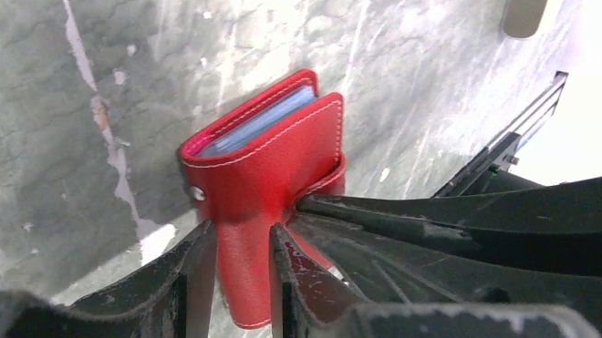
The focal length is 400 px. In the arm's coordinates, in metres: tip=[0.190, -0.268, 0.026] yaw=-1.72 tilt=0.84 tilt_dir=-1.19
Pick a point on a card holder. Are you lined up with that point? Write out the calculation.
Card holder: pixel (252, 171)
Spot straight below the gripper: (229, 218)
Gap right in the picture ≈ 0.009 m
Gap up in the picture ≈ 0.019 m
Picture right, in the arm's axes = (cos(yaw), sin(yaw)) = (cos(-1.72), sin(-1.72)) = (-0.149, -0.989)
Picture up, in the arm's axes = (-sin(yaw), cos(yaw)) = (0.989, -0.149)
Move = gap right × picture right + gap up × picture up = 0.009 × (-0.149, -0.989) + 0.019 × (0.989, -0.149) = (0.017, -0.012) m
New position = tip + move = (0.190, -0.268) + (0.017, -0.012) = (0.207, -0.280) m
Distance to move = √(0.017² + (-0.012)²) = 0.021 m
Lined up (within 0.02 m)? 0.021 ≥ 0.02, so no
